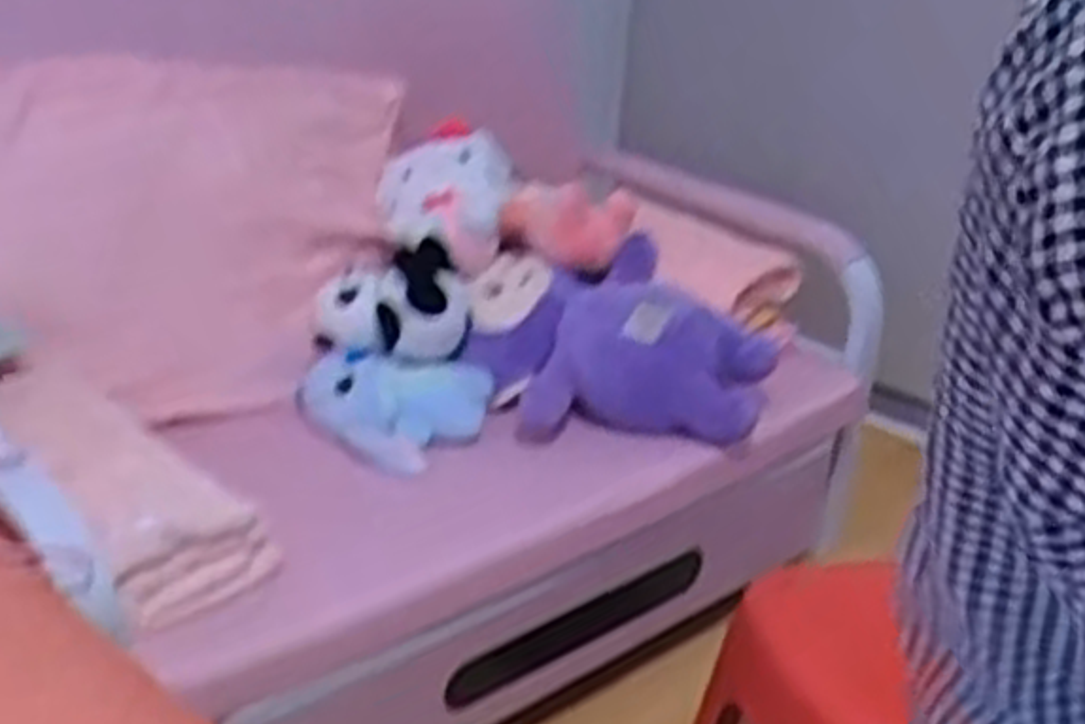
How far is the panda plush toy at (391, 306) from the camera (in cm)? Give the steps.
Endpoints: (316, 298), (469, 298)
Real size ≈ 19.7 cm
Size in pixels = 469 − 316 = 153 px
Focal length ≈ 1360 px
Depth = focal length × real size ÷ size in pixels = 1360 × 19.7 ÷ 153 = 175.1 cm
